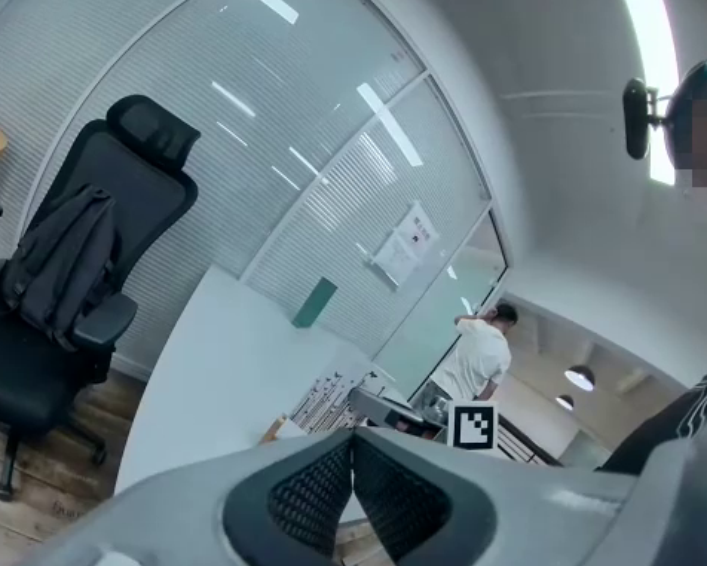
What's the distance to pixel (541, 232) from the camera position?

90.4 inches.

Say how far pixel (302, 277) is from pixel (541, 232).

113.0 inches.

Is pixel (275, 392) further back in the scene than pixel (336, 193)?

No.

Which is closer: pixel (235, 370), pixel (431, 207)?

Pixel (235, 370).

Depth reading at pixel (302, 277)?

46.7 inches.

